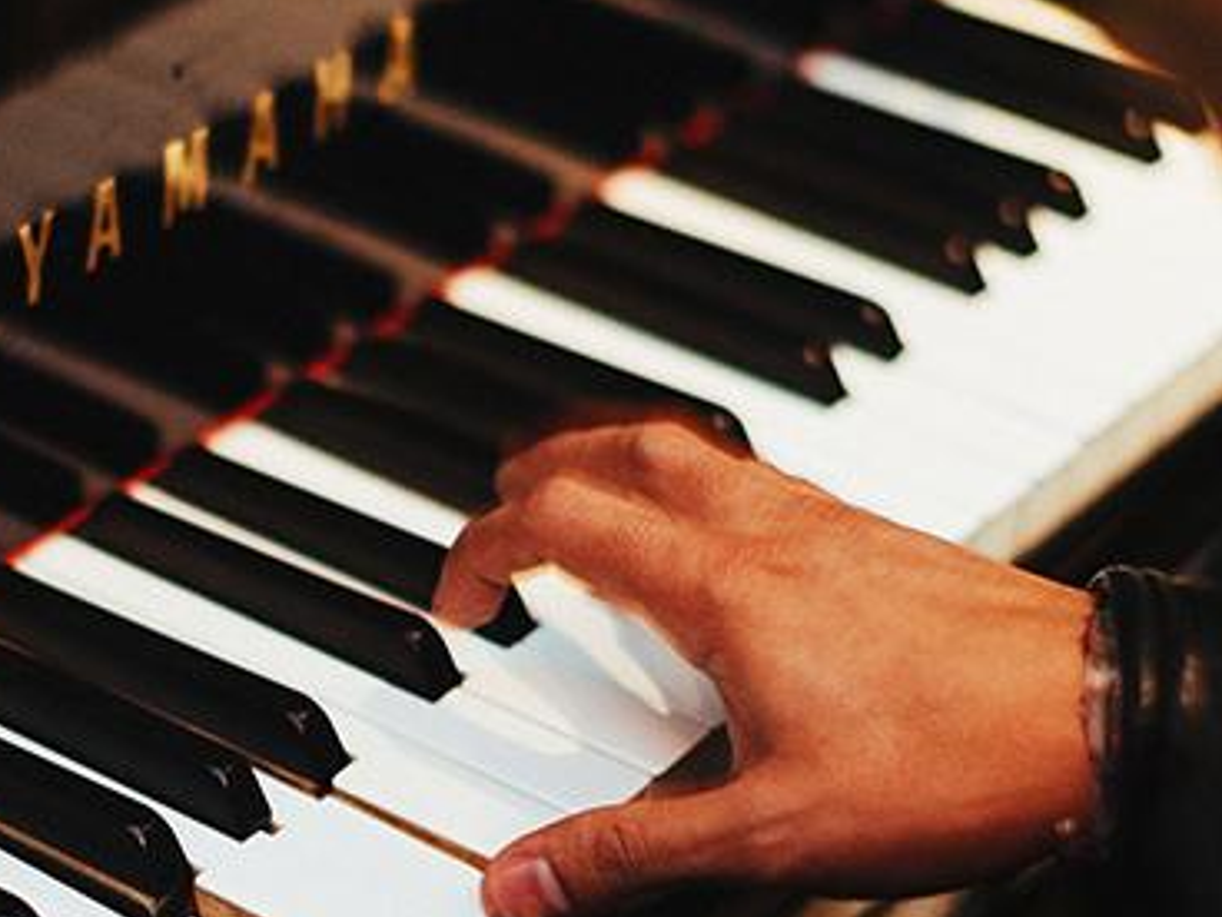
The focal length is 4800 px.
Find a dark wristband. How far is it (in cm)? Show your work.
Pixel: (1150, 696)
Edge pixels: (1130, 845), (1167, 576)
Size in pixels = sqrt((1167 - 1130)^2 + (845 - 576)^2) = 272 px
Physical size: about 5.5 cm
Depth = focal length * physical size / size in pixels = 4800 * 5.5 / 272 = 97.1 cm
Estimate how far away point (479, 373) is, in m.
1.075
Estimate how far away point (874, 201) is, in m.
1.144
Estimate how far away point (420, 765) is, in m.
0.974
